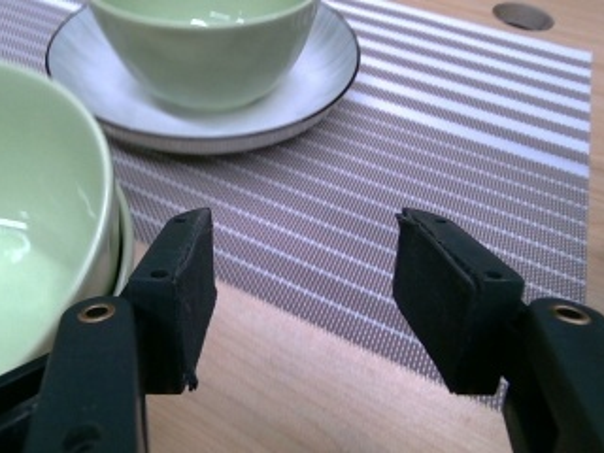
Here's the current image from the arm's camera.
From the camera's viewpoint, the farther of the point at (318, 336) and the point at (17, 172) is the point at (318, 336).
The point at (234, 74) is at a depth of 7.6 inches.
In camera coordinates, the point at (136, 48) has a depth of 7.1 inches.
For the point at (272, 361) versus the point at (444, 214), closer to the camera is the point at (272, 361).
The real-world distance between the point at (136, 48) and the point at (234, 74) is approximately 1.8 inches.
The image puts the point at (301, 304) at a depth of 7.0 inches.
